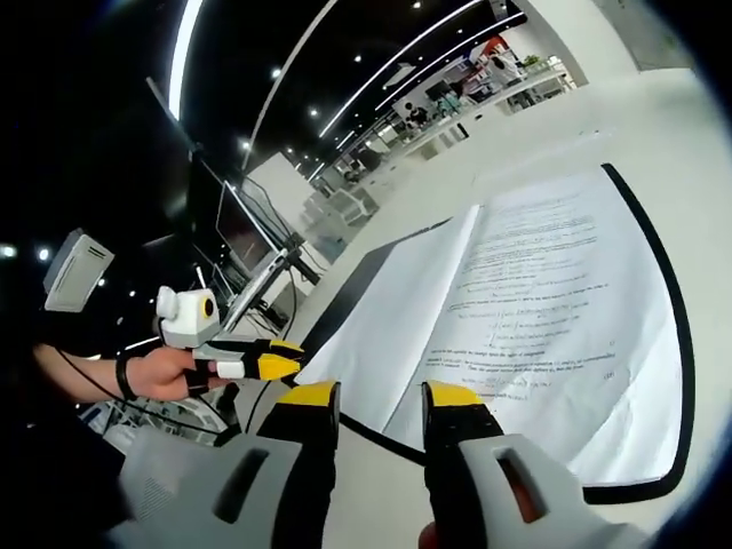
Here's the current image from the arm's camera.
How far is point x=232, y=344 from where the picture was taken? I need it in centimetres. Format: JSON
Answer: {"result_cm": 27.3}
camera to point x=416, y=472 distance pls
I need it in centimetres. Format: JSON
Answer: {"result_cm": 11.4}
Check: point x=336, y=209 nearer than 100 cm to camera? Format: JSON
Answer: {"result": false}
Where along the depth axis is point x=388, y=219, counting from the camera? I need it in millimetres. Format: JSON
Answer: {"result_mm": 648}
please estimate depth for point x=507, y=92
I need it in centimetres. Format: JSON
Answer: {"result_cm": 161.1}
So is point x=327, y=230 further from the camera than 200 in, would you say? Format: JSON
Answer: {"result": false}
